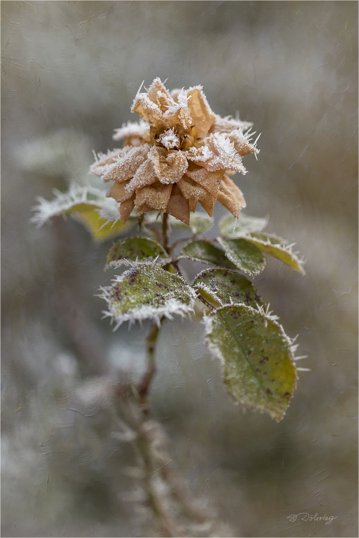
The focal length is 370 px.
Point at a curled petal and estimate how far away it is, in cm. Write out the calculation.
Pixel: (199, 112)
Opposite edges: (195, 86), (204, 135)
Size in the image = sqrt((204 - 195)**2 + (135 - 86)**2) = 50 px
True size ~ 2.0 cm
Distance from the camera = focal length * true size / size in the image = 370 * 2.0 / 50 = 14.8 cm
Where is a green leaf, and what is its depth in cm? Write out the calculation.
Pixel: (253, 357)
Opposite edges: (224, 307), (283, 414)
Size in the image = sqrt((283 - 224)**2 + (414 - 307)**2) = 122 px
True size ~ 4.0 cm
Distance from the camera = focal length * true size / size in the image = 370 * 4.0 / 122 = 12.1 cm
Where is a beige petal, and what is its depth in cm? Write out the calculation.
Pixel: (216, 154)
Opposite edges: (189, 148), (241, 160)
Size in the image = sqrt((241 - 189)**2 + (160 - 148)**2) = 53 px
True size ~ 1.9 cm
Distance from the camera = focal length * true size / size in the image = 370 * 1.9 / 53 = 13.3 cm
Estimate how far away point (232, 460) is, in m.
0.21
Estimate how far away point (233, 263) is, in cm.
16.2
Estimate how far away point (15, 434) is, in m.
0.21
